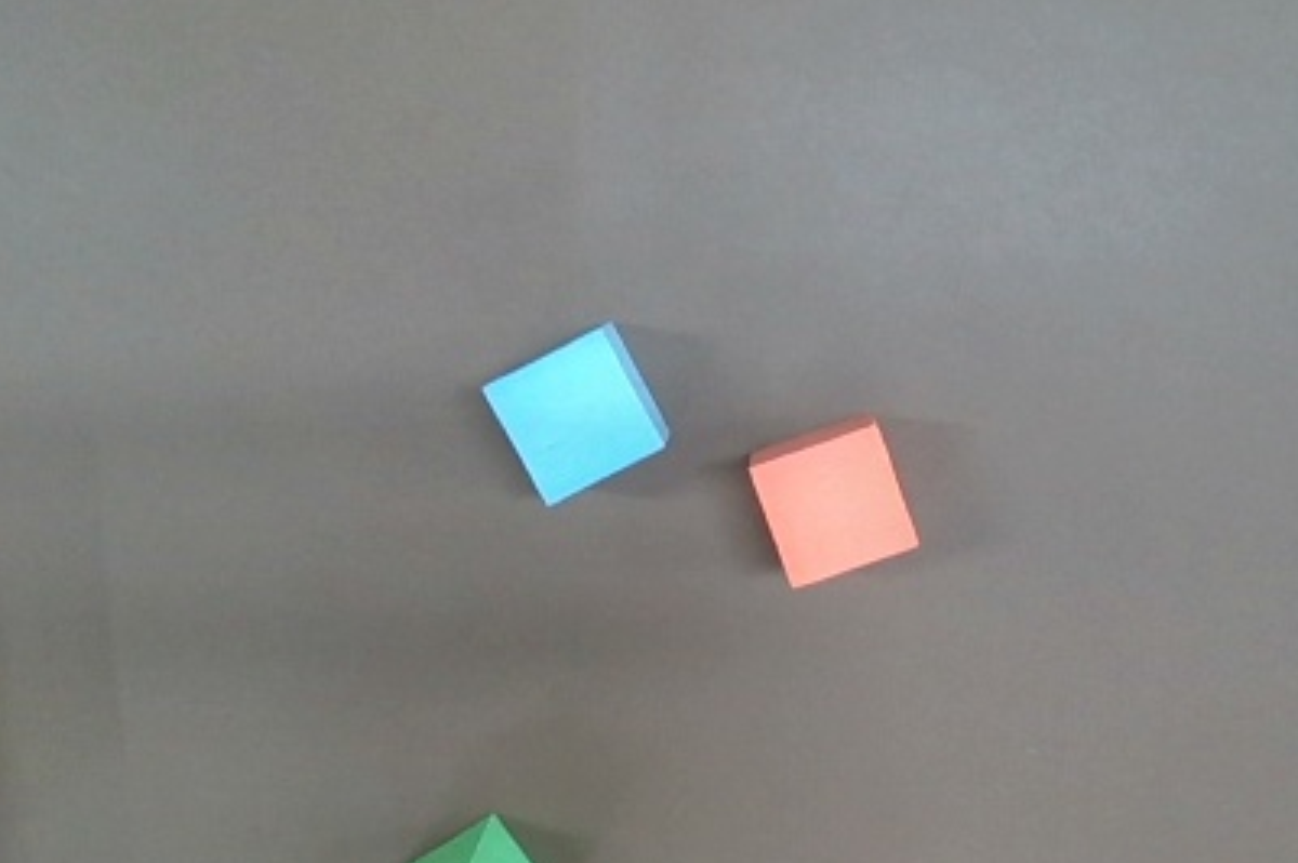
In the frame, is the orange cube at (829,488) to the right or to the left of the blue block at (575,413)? Right.
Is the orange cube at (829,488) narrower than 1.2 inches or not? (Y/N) N.
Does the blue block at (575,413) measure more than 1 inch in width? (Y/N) Y.
